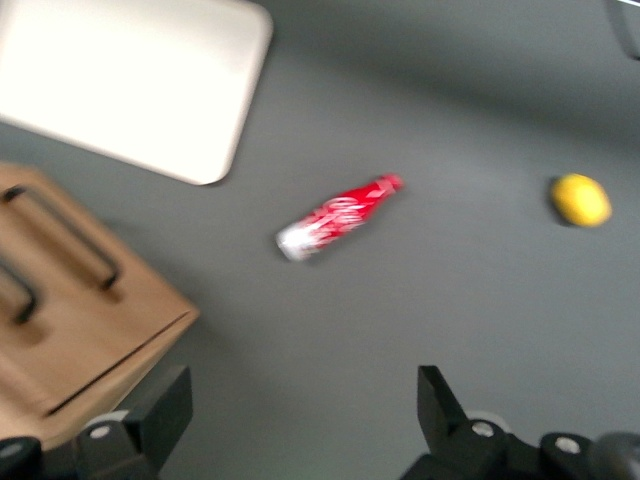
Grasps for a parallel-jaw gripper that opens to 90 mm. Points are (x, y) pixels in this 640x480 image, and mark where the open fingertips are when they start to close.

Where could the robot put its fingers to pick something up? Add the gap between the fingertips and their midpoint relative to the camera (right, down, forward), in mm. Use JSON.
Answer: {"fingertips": [[568, 229], [580, 171]], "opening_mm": 89, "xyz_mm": [378, -61, 579]}

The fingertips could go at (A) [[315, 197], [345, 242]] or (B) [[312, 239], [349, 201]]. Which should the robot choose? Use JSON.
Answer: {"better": "A", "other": "too_narrow"}

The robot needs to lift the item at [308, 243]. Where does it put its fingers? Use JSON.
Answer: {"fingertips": [[328, 193], [354, 233]]}

